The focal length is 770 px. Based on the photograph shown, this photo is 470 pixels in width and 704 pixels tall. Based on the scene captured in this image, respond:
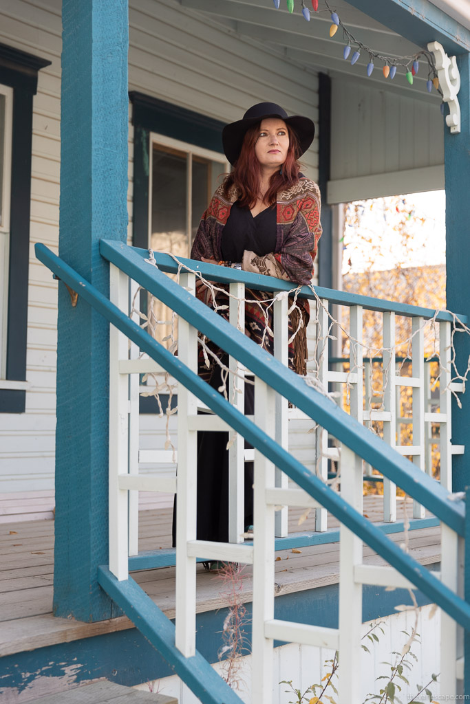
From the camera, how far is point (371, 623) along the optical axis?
9.50ft

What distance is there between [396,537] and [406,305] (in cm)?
120

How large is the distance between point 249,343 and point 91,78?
94 centimetres

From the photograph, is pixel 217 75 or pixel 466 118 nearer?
pixel 466 118

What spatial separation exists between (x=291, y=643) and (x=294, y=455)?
3.63 meters

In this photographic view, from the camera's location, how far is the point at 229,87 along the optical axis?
19.1 feet

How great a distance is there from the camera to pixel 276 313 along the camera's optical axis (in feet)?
8.62

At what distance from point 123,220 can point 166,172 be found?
10.9 feet

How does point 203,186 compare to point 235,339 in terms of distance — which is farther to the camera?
point 203,186

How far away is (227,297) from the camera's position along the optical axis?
2762 mm

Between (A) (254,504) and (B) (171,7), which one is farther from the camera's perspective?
(B) (171,7)

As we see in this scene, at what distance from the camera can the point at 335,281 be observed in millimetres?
6820

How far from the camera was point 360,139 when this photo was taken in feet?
21.8

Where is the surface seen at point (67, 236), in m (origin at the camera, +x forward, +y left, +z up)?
(2.18, 0.47, 0.33)

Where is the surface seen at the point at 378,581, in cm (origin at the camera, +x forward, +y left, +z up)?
(145, -27, -43)

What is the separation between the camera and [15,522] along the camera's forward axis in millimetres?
4277

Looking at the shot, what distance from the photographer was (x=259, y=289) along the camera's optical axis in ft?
8.75

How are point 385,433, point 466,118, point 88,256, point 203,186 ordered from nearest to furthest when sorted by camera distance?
1. point 88,256
2. point 385,433
3. point 466,118
4. point 203,186

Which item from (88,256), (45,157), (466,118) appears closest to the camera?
(88,256)

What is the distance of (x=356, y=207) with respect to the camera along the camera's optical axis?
41.2ft

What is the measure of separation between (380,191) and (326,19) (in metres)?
1.98

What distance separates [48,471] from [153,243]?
1.73 m

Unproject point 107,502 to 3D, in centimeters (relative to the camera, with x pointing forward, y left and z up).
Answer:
(208, 34, -41)
